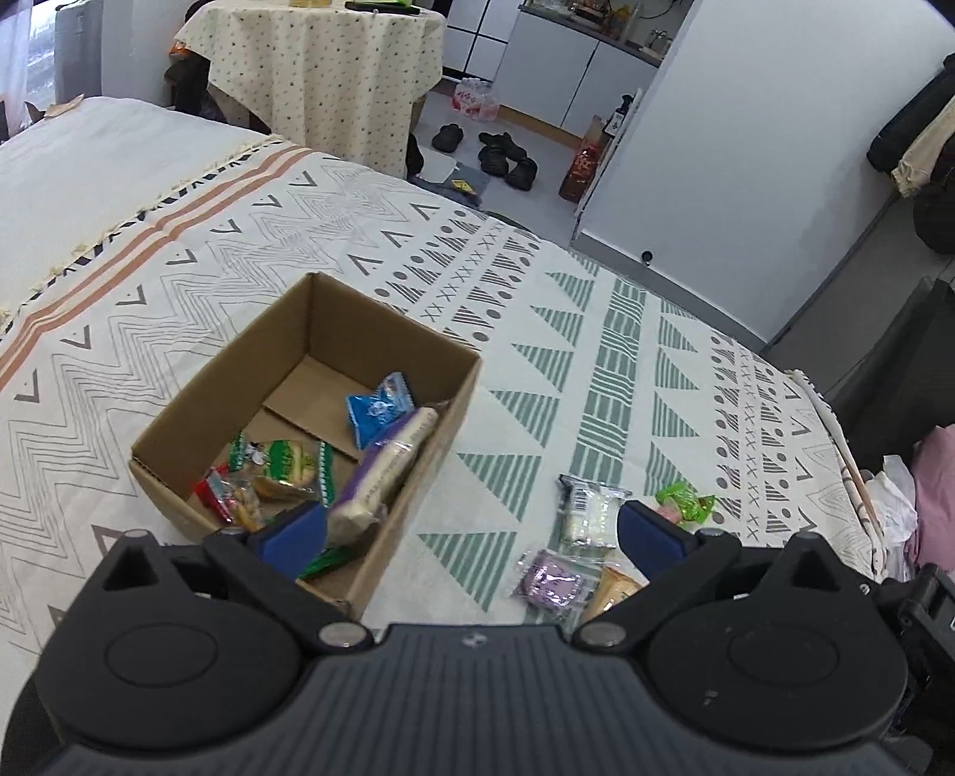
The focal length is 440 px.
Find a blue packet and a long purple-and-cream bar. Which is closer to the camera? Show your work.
Blue packet: pixel (378, 409), depth ≈ 33.3 cm
Long purple-and-cream bar: pixel (385, 463), depth ≈ 27.1 cm
Compare the depths: 27.1 < 33.3
Closer to the camera: long purple-and-cream bar
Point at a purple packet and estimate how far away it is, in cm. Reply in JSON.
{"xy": [553, 579], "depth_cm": 30.9}
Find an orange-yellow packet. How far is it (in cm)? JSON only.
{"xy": [615, 588], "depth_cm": 31.3}
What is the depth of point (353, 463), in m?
0.333
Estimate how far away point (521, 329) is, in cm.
50.9
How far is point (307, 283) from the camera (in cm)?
31.9
